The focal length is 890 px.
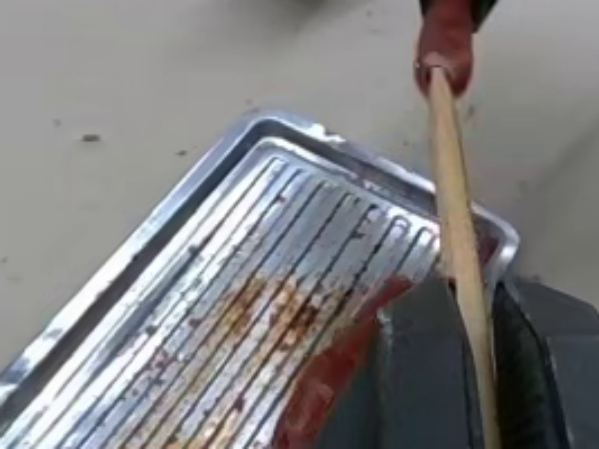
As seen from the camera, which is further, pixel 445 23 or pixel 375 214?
pixel 375 214

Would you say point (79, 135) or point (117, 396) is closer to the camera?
point (117, 396)

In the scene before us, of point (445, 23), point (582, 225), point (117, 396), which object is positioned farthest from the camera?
point (582, 225)

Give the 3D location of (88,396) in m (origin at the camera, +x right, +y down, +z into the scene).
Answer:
(-0.074, 0.060, 0.315)

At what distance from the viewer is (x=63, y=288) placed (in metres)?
0.353

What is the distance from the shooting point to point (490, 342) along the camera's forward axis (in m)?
0.093

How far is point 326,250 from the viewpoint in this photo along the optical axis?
367mm

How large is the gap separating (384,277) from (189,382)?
90 mm

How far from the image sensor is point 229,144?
40.5 cm

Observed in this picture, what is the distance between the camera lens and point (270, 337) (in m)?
0.334

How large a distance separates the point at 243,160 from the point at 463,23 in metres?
0.182

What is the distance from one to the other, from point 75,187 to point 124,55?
0.324 ft

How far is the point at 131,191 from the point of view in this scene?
39.1 centimetres

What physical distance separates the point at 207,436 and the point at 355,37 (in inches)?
10.06

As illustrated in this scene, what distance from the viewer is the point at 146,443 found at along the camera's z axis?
30.1 cm

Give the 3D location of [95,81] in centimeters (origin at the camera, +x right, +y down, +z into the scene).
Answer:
(-9.9, -6.9, 44.5)

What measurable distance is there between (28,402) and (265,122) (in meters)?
0.169

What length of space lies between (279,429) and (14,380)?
93 millimetres

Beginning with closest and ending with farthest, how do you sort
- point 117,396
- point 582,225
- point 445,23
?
point 445,23 → point 117,396 → point 582,225

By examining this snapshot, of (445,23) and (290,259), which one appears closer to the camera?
(445,23)

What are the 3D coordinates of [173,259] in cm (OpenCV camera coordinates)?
(-5.1, 1.5, 36.2)

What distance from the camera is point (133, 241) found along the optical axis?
1.184 feet

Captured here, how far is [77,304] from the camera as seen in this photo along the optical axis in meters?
0.338
